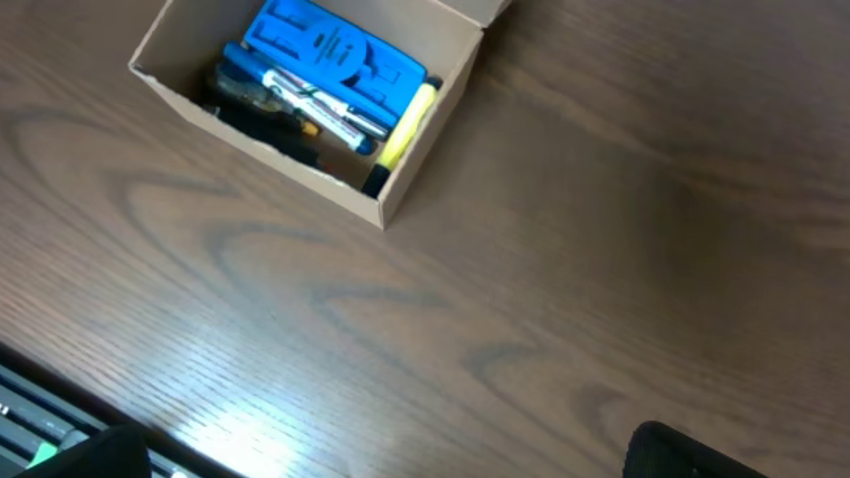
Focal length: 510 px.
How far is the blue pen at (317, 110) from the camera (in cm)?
39.7
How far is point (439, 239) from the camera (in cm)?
41.3
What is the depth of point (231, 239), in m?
0.415
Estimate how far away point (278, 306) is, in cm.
41.1
